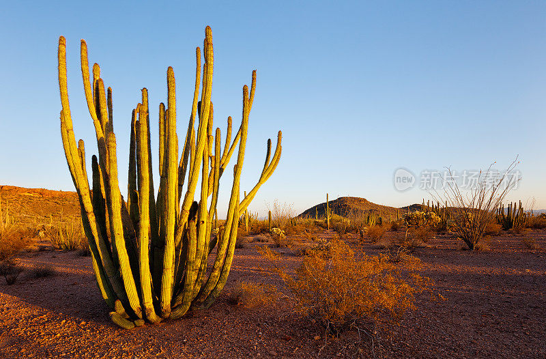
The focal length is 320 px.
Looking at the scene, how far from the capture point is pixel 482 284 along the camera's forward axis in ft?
21.4

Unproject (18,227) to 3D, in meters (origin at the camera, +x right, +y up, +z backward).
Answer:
(-13.35, -2.52, -16.92)

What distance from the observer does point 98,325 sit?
14.0 ft

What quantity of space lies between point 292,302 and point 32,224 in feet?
86.1

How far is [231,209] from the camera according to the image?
15.1ft

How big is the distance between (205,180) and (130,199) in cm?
115

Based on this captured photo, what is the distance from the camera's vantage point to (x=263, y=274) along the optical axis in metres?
7.49

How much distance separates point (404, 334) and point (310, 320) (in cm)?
115

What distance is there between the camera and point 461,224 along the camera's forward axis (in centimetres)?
1209

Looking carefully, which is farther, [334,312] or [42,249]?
[42,249]

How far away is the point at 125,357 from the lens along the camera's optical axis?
132 inches

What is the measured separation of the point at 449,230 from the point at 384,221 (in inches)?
481

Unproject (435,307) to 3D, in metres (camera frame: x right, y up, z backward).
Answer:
(2.50, -1.98, -4.99)

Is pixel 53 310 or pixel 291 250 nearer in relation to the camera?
pixel 53 310

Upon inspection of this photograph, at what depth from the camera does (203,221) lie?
4.30 meters

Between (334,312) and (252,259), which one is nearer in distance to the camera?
(334,312)

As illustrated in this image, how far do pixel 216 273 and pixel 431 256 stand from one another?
820cm

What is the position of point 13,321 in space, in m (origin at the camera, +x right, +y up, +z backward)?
(-3.62, -1.97, -4.50)

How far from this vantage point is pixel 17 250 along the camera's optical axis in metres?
11.6

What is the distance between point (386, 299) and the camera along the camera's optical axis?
368cm

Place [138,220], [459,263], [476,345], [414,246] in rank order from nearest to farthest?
1. [476,345]
2. [138,220]
3. [459,263]
4. [414,246]

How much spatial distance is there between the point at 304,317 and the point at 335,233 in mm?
15160

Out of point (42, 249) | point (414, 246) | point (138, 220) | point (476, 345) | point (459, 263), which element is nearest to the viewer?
point (476, 345)
